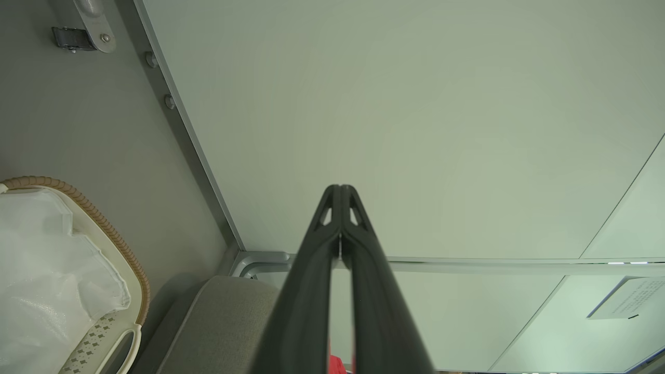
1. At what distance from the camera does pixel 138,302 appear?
~407 millimetres
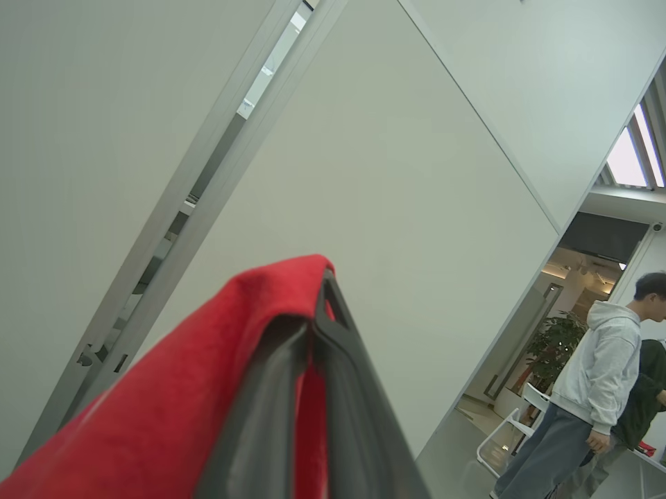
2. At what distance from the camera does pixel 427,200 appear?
~770 millimetres
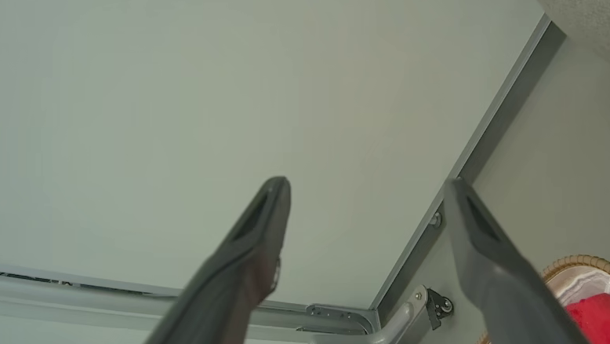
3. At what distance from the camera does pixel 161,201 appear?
~750 millimetres
